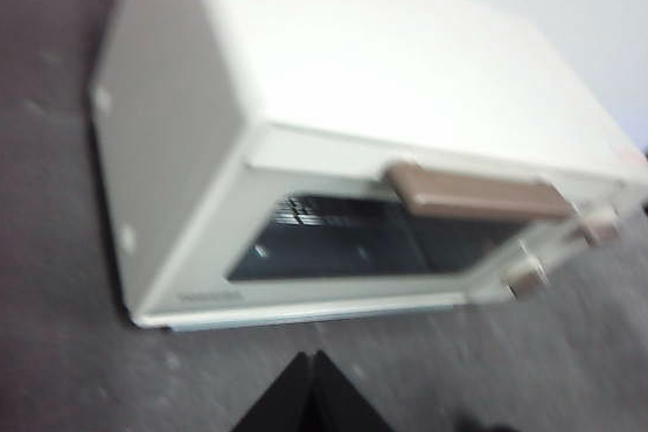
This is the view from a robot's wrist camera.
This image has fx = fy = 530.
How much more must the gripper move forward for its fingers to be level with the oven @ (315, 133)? It's 4.7 in.
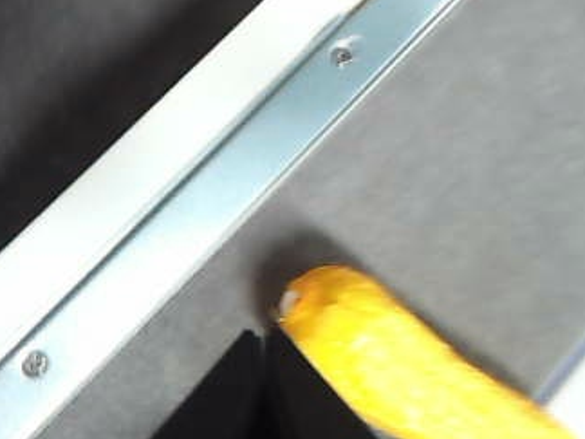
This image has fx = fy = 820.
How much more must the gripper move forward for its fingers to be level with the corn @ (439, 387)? It's 4.5 in.
